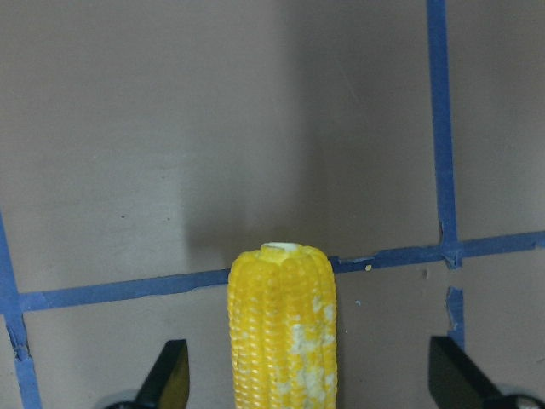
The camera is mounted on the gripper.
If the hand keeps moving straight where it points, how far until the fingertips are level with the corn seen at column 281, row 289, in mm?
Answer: 14mm
